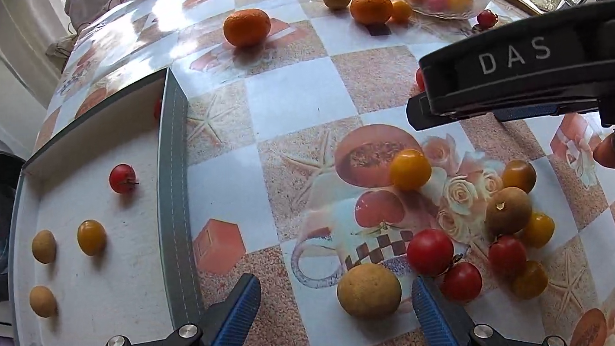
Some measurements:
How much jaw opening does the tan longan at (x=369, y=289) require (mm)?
~28 mm.
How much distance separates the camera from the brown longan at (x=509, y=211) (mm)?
~119 mm.
